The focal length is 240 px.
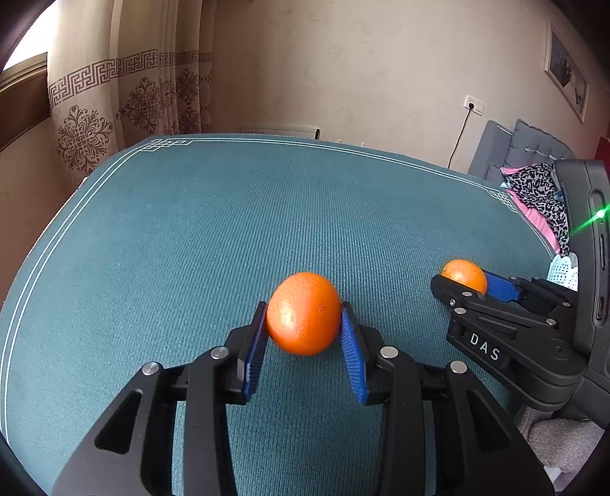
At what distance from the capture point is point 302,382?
4.56 inches

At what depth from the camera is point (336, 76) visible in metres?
0.947

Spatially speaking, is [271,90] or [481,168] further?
[481,168]

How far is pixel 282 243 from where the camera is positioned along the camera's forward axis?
0.184 metres

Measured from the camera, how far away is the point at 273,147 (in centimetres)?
31.3

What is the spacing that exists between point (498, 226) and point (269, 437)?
39.3 centimetres

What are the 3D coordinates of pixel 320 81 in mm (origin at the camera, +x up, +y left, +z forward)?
(860, -92, 967)

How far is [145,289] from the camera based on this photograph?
135mm

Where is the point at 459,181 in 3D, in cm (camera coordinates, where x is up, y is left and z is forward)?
(13.0, -29.5, 35.4)

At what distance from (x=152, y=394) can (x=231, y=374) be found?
0.096 feet

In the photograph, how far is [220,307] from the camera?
13.9 centimetres

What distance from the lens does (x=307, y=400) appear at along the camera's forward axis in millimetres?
109

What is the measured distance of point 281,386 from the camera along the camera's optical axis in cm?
11.2

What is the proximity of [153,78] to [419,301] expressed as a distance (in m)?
0.639

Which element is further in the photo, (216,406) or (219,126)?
(219,126)

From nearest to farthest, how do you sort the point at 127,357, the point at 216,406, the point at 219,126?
the point at 216,406 → the point at 127,357 → the point at 219,126

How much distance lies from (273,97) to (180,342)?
123.7 cm

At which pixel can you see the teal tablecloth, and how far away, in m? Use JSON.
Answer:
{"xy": [229, 229], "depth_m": 0.185}
